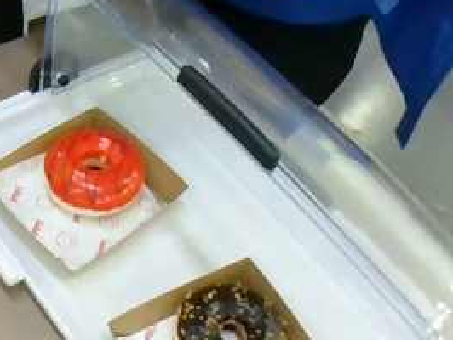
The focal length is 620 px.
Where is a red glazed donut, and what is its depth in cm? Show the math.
Pixel: (94, 169)
Edges: (45, 171), (143, 171)
Size in the image = 143 − 45 = 98 px
Real size ≈ 8.9 cm
Distance from the camera = focal length × real size / size in the image = 620 × 8.9 / 98 = 56.3 cm
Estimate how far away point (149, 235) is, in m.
0.560
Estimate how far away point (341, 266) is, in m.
0.574
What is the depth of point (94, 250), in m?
0.539
